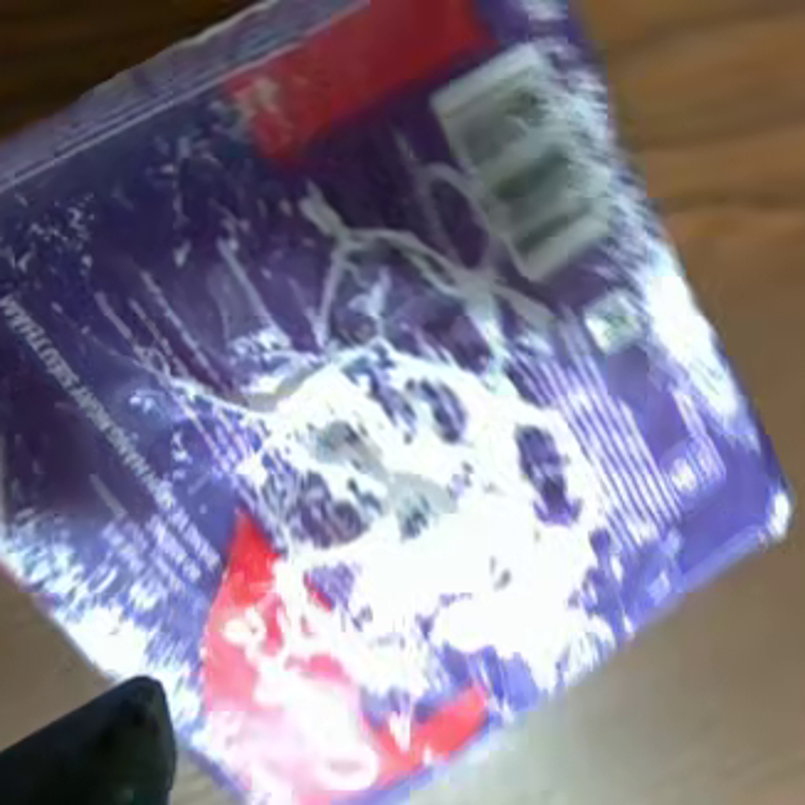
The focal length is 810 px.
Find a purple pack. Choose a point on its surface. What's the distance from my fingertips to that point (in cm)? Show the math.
Where the fingertips would meet: at (487, 730), depth ≈ 9.5 cm
Purple pack: at (277, 344), depth ≈ 11.3 cm
Ahead = object depth − fingertip depth = 11.3 − 9.5 = 1.8 cm
Right of the fingertips ≈ -3.0 cm
Down from the fingertips ≈ -4.8 cm
Total distance = √(ahead² + right² + down²) = √(1.8² + (-3.0)² + (-4.8)²) = 5.9 cm
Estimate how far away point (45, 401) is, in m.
0.107
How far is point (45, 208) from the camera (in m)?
0.102
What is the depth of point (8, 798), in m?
0.070
